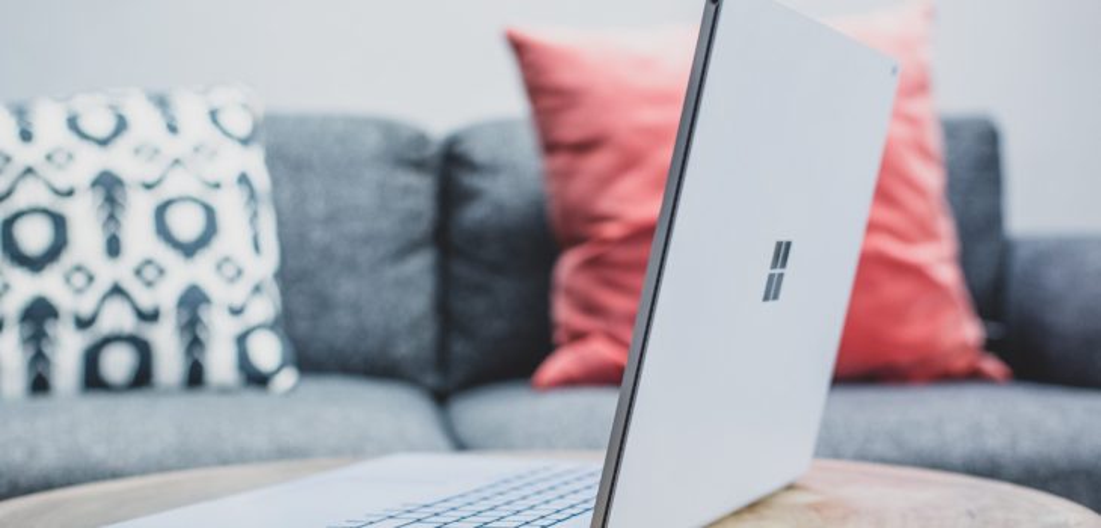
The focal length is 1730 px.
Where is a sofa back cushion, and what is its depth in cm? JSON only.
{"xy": [527, 254], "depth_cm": 186.0}
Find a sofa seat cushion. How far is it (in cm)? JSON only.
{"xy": [533, 417], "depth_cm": 157.1}
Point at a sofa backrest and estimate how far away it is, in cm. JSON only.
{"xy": [477, 242], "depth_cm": 187.2}
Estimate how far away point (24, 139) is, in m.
1.670
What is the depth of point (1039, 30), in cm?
213.7
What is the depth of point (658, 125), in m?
1.713
